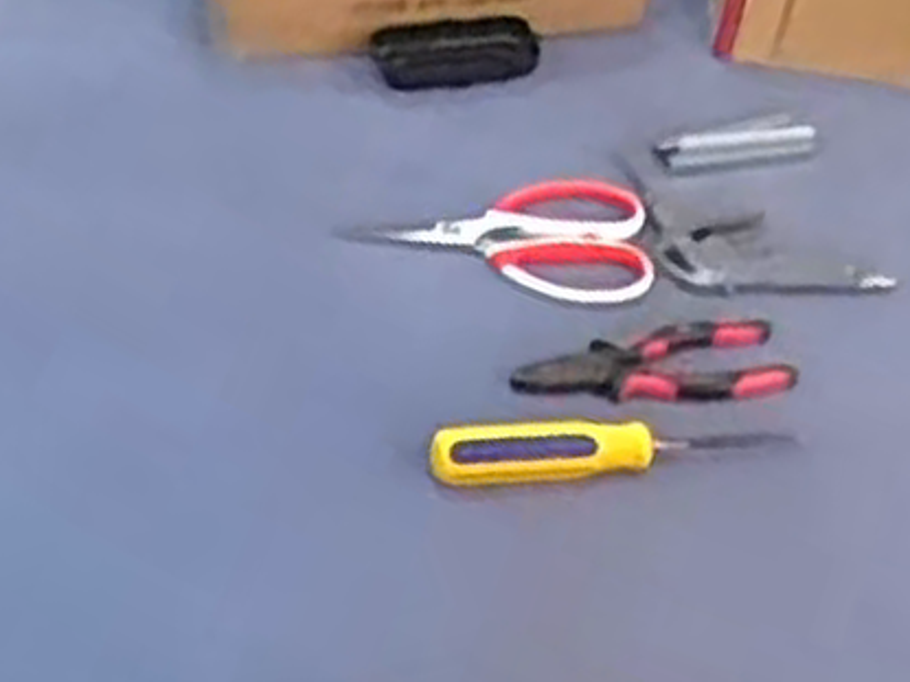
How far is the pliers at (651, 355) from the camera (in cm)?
92.0
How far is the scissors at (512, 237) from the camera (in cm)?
99.7
